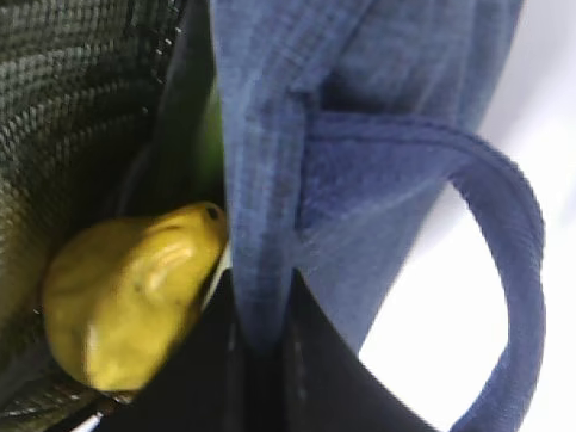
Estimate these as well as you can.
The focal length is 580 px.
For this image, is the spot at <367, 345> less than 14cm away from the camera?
No.
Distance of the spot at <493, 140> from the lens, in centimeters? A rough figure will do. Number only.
30
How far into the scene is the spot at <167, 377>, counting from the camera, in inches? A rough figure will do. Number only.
3
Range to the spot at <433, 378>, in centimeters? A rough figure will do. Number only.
32
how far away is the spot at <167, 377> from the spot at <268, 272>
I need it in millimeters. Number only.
31
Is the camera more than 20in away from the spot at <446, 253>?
No.
